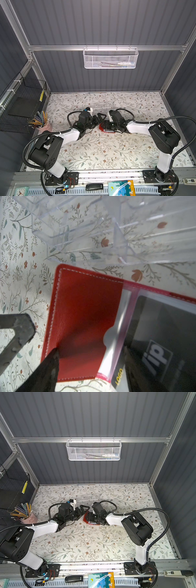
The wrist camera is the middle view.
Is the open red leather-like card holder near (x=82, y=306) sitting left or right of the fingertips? left
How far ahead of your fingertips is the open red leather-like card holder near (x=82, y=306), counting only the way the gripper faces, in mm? 13
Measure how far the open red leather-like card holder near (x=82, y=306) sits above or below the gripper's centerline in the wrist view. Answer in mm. up: 38
